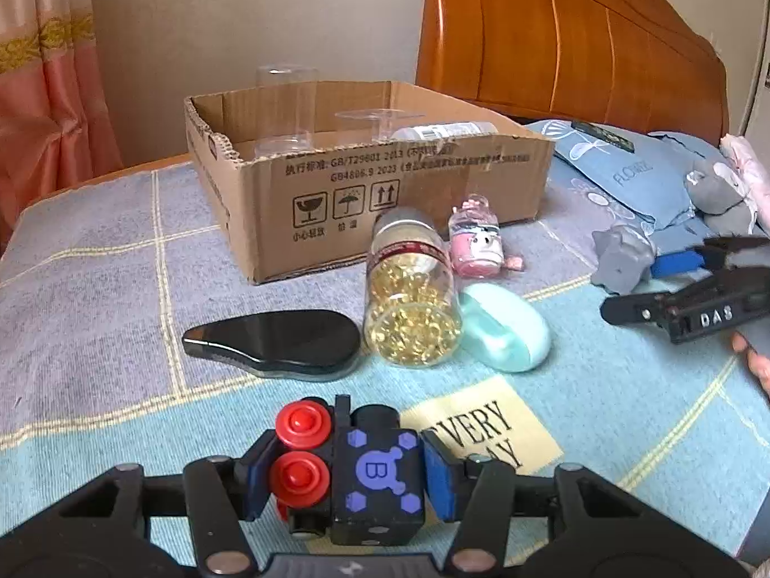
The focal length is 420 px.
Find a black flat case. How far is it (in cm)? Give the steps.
Location: (278, 343)
Endpoints: (182, 345), (362, 345)
Size in the image = 362 - 182 = 180 px
Actual size ≈ 8.7 cm
Depth = focal length × actual size / size in the image = 420 × 8.7 / 180 = 20.3 cm
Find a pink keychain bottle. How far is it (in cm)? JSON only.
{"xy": [474, 239], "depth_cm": 24.2}
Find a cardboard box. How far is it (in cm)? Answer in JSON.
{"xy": [356, 183], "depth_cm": 22.3}
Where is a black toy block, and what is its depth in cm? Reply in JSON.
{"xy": [376, 480], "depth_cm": 12.3}
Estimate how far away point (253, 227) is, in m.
0.210
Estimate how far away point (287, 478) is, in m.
0.122
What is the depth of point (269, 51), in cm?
75.9
